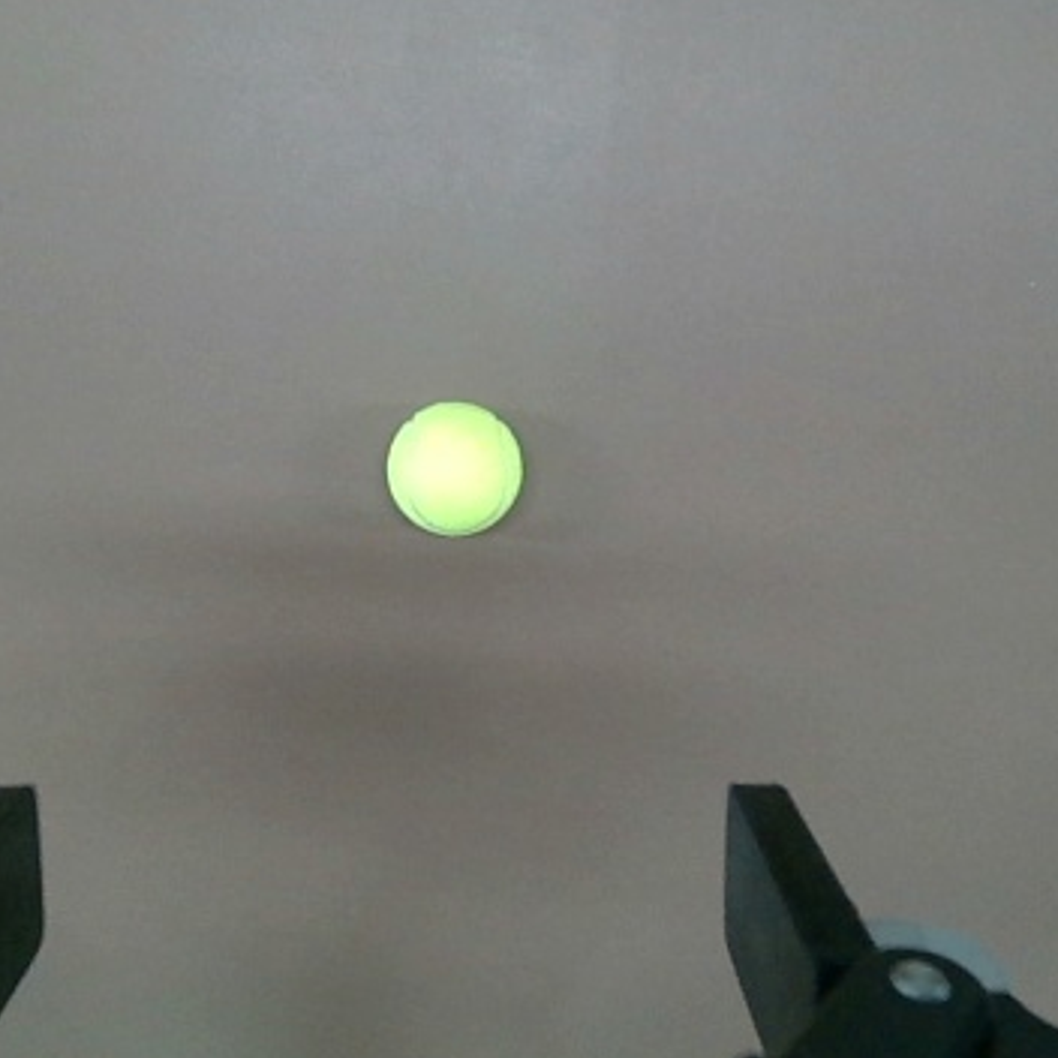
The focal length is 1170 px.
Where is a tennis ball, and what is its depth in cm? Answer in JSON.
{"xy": [455, 470], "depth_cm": 55.7}
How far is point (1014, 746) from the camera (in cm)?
61.4
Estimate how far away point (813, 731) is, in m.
0.616
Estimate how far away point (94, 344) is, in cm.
60.9
